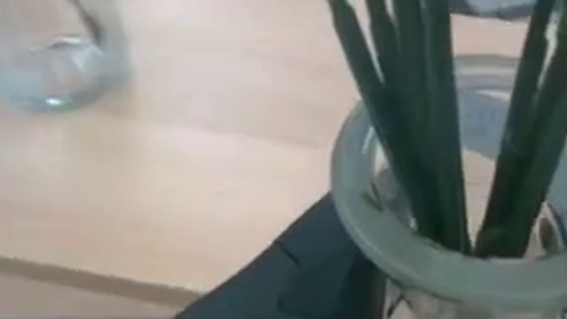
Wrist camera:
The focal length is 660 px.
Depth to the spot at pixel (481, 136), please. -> Looks like 9.1 centimetres.
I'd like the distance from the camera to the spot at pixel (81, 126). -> Estimated at 30.1 centimetres.
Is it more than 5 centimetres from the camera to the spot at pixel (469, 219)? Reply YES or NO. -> YES
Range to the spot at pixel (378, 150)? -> Maybe 8.9 centimetres.
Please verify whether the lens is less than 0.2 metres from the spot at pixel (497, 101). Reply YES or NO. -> YES
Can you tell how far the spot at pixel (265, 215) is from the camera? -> It's 25.8 centimetres away.
